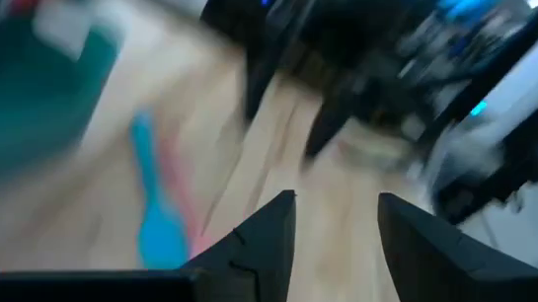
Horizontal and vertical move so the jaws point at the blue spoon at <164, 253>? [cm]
15.1 left and 14.6 down
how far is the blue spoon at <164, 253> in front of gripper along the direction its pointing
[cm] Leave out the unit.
15.9
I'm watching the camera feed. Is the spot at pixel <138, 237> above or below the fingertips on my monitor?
below
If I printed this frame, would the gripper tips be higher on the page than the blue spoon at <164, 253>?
yes
